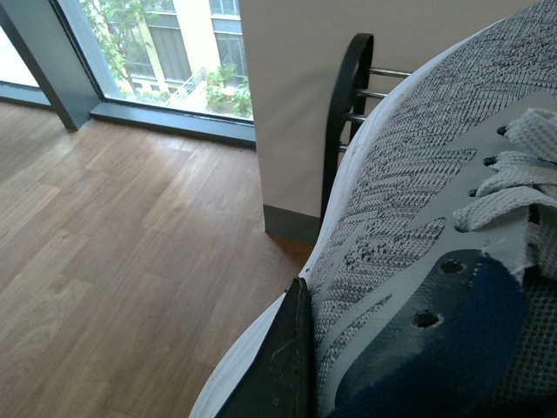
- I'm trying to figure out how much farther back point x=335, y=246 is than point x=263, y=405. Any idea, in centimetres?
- Roughly 3.6 centimeters.
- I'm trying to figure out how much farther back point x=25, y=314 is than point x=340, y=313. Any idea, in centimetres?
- Roughly 74.4 centimeters.
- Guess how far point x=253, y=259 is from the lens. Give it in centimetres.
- Roughly 88.3 centimeters.
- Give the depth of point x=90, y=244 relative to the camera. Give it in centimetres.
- Roughly 95.5 centimeters.
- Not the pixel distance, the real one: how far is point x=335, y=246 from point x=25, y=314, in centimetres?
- Roughly 97.9 centimeters.
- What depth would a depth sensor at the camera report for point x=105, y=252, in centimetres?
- Roughly 93.2 centimeters.
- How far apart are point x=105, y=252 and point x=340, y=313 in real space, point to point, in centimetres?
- Roughly 98.3 centimeters.
